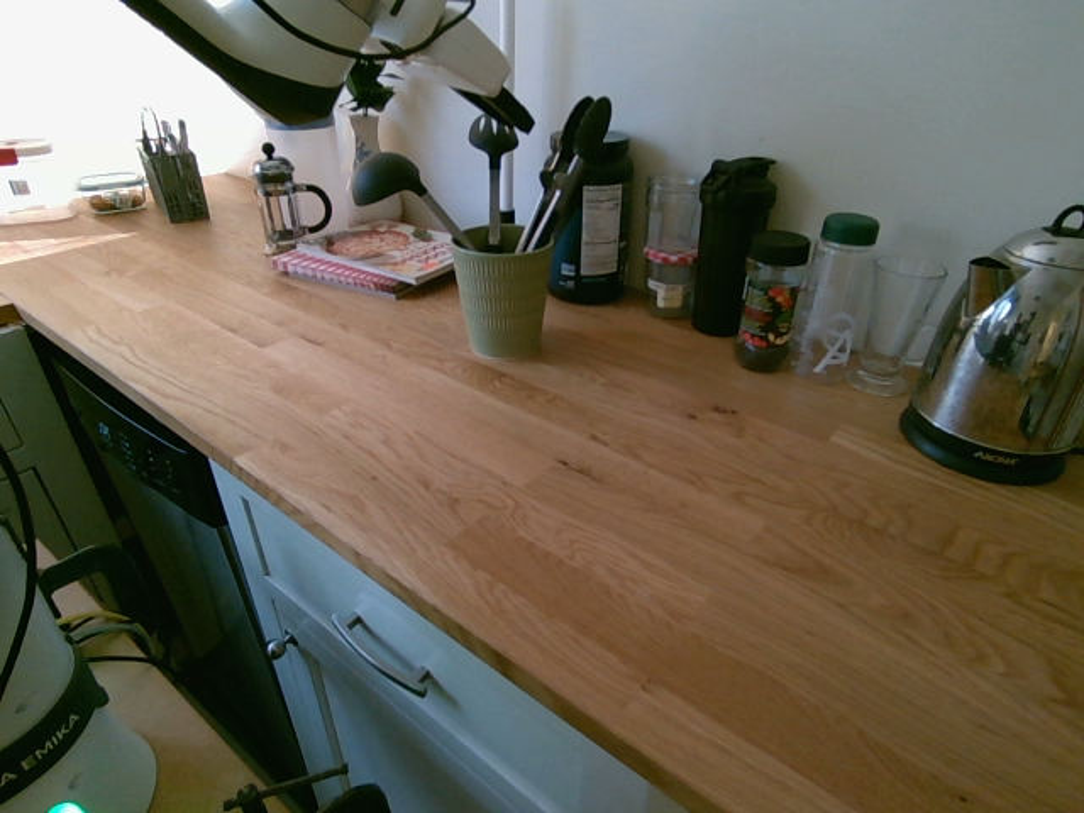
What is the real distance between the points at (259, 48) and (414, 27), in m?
0.147
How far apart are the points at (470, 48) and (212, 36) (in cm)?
22.8
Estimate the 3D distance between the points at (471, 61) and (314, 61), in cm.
15.5
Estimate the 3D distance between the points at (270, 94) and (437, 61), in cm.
16.2
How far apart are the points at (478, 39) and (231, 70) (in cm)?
22.5
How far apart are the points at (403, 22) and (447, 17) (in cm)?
4.0
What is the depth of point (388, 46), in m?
0.612
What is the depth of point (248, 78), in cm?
51.1
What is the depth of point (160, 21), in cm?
45.3
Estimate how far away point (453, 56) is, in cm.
61.2
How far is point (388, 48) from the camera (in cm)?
61.6
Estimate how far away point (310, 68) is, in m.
0.528
